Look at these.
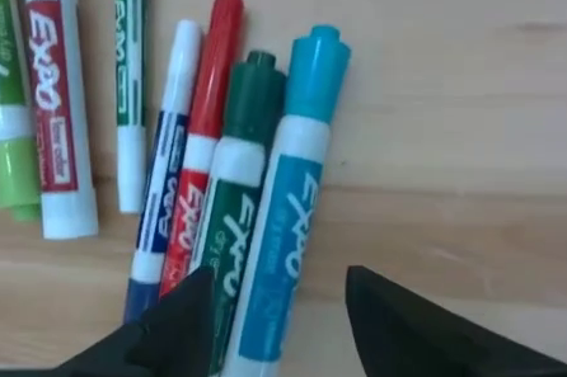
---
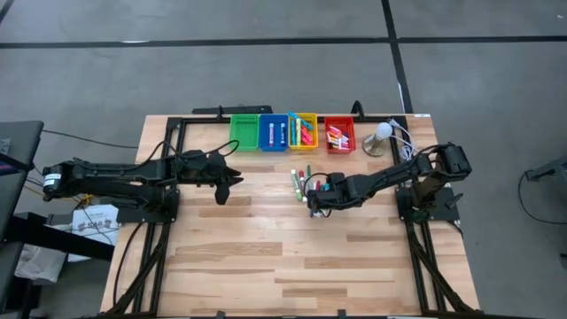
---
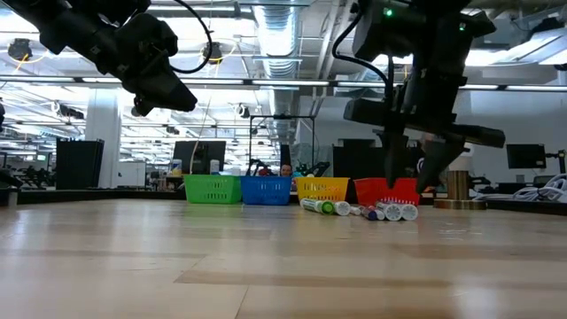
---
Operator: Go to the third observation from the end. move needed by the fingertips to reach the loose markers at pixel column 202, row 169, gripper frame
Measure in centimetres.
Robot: Left by 2.4 centimetres; up by 2.0 centimetres; forward by 3.7 centimetres.
